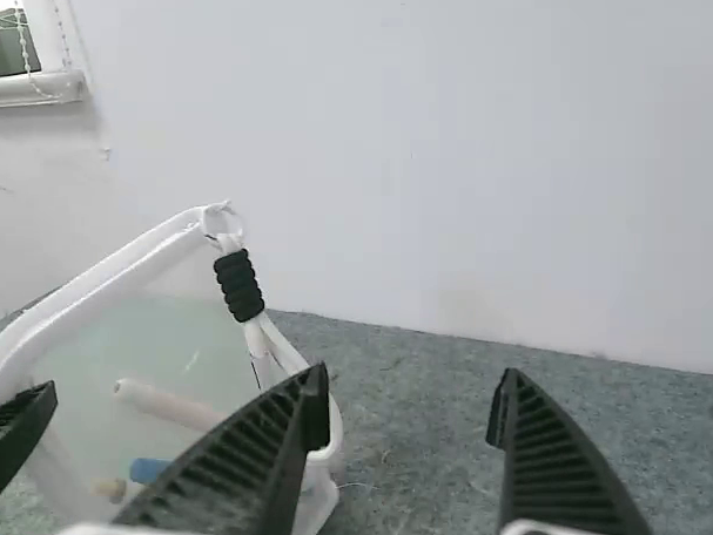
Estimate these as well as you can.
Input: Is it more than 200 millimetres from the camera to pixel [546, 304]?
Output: yes
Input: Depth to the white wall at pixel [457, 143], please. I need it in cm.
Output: 43.8 centimetres
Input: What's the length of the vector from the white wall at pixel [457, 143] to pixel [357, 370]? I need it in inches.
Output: 8.3 inches
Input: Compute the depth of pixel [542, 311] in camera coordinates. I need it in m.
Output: 0.466 metres
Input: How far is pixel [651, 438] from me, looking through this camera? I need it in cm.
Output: 36.1 centimetres
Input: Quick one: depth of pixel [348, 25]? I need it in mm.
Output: 431 millimetres
